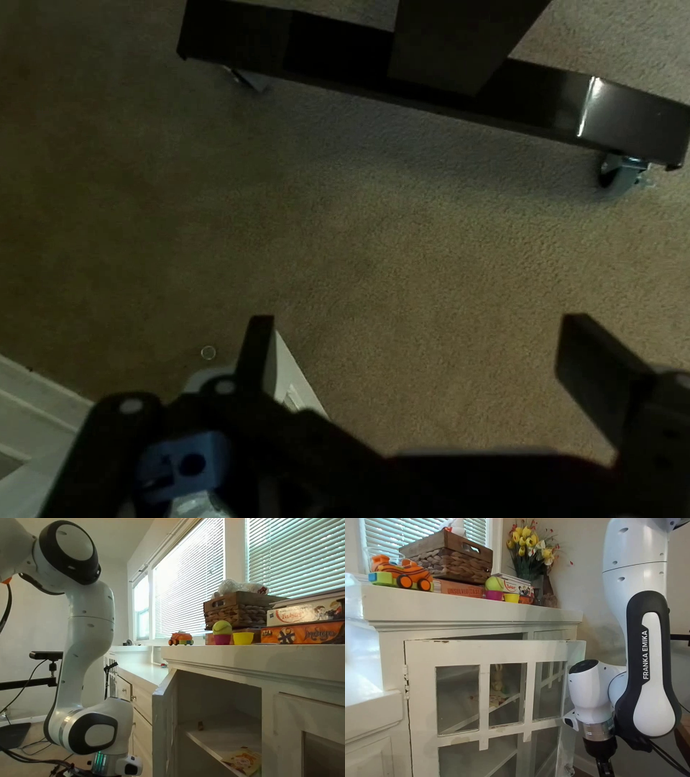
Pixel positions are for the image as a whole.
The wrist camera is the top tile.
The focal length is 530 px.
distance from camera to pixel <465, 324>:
76 cm
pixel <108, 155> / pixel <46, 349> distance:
30 cm
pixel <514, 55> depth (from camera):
75 cm
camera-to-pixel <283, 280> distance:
76 cm
